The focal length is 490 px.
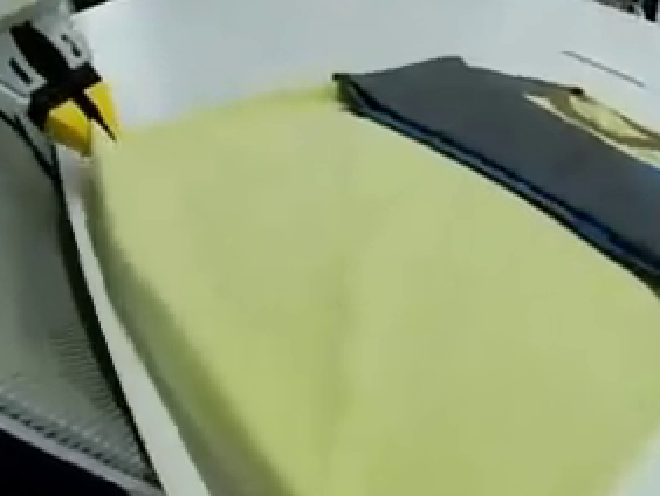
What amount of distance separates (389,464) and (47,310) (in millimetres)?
165

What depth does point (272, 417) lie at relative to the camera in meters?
0.146

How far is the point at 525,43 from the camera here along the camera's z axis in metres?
0.556

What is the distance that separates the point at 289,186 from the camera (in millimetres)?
263

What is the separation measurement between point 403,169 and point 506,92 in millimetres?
147

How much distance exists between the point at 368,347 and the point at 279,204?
0.350ft

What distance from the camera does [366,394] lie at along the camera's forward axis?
152 millimetres

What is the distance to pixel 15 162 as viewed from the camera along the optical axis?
11.81 inches

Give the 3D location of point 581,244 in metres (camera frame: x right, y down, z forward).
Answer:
(0.117, -0.005, 0.211)

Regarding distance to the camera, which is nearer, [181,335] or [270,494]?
[270,494]

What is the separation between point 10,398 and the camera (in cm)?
12.6

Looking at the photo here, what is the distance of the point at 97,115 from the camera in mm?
312

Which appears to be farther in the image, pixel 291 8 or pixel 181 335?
pixel 291 8

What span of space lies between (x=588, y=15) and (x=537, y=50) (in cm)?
41.4

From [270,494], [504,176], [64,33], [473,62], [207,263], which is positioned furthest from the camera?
[473,62]

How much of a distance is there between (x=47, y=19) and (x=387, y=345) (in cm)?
33.7

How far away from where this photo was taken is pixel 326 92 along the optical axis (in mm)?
377

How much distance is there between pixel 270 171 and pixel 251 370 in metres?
0.143

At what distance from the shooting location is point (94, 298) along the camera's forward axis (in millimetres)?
223

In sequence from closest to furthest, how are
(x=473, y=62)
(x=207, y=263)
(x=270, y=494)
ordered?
(x=270, y=494), (x=207, y=263), (x=473, y=62)

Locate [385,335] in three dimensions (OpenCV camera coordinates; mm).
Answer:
(19, 31, 172)

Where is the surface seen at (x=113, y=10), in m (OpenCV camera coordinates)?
(-0.599, -0.693, 1.190)

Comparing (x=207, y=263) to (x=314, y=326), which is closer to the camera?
(x=314, y=326)
